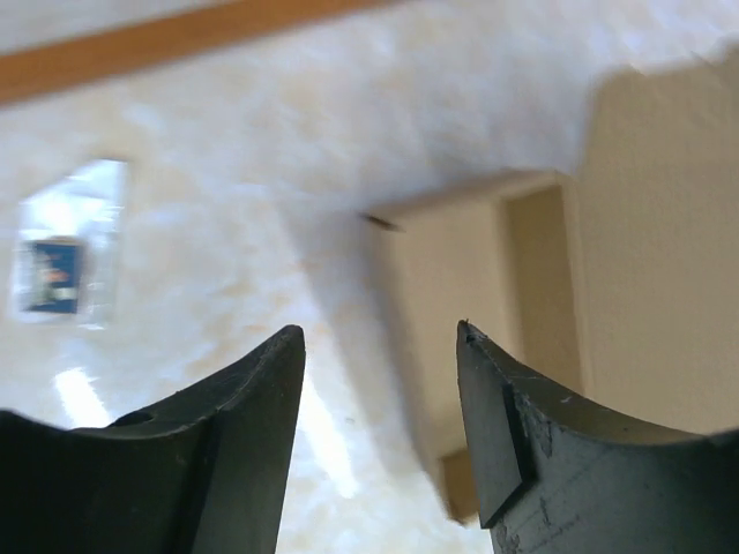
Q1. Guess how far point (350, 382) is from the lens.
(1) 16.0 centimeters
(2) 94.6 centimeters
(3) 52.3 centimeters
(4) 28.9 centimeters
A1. 4

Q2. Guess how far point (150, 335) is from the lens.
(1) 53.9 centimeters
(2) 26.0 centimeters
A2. 2

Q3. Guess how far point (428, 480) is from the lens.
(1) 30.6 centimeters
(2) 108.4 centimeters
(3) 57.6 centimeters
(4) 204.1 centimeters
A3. 1

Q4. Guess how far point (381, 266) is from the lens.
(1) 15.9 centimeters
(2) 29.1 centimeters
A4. 2

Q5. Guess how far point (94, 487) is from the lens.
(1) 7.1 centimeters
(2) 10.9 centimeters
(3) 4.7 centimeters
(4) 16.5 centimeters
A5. 3

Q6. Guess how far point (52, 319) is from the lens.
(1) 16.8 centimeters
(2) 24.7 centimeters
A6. 2

